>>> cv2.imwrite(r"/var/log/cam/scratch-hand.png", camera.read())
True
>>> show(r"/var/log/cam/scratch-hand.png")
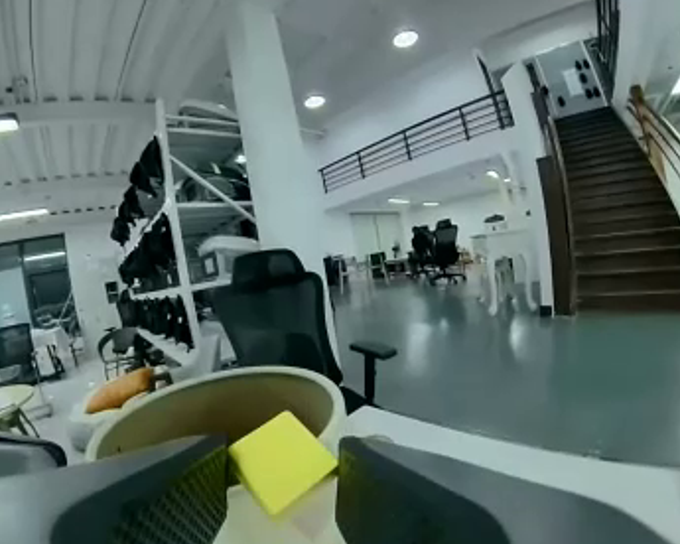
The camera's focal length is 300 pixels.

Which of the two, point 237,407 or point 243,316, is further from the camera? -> Point 243,316.
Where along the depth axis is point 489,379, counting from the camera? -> 1.56 m.
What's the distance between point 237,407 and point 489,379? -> 1.68 m.
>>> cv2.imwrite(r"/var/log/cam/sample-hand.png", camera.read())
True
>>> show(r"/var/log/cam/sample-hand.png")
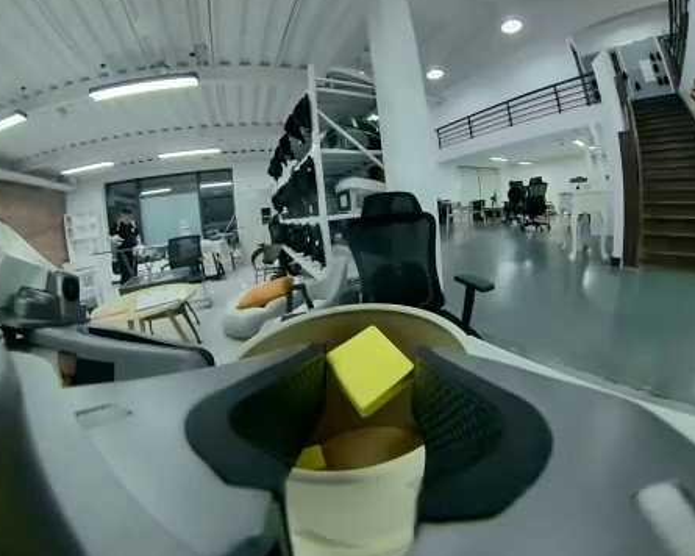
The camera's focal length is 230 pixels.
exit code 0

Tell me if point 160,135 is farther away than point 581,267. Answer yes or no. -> Yes.
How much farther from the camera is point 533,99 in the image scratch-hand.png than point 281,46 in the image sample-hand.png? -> 1.68 m.
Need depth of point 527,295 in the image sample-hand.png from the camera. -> 1.60 m.
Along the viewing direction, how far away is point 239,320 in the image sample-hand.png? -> 2.09 m.
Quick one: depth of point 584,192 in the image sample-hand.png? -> 1.55 m.
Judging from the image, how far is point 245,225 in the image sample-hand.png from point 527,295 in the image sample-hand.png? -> 5.46 m.
